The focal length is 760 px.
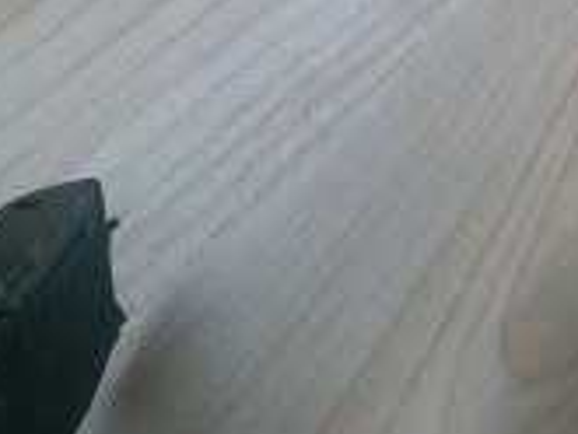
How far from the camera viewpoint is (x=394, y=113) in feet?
0.412

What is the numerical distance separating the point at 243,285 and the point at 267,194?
0.60 inches

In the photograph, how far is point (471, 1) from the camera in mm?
133

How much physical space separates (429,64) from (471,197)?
0.081 feet

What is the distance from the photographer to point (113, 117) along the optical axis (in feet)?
0.423

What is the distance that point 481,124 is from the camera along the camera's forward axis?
12.4 cm

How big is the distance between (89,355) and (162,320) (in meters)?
0.024

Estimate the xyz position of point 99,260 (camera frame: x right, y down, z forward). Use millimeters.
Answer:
(-23, 6, 96)

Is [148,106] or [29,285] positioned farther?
[148,106]

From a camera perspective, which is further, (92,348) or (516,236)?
(516,236)

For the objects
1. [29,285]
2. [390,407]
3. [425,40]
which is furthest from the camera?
[425,40]

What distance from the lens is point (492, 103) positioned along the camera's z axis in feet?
0.412

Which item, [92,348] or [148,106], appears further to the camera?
[148,106]

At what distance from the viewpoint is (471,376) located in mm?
111

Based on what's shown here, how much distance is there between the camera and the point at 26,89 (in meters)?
0.132

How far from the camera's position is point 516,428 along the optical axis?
10.8 centimetres

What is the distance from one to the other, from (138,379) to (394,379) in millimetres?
38

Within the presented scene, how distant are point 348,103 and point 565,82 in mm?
37

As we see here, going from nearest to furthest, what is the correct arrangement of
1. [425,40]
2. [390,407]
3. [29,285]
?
[29,285], [390,407], [425,40]

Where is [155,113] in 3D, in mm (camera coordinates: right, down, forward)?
(-22, -17, 129)

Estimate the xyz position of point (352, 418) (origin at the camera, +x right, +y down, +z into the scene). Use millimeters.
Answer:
(9, 29, 109)

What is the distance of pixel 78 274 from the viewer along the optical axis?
0.296 feet
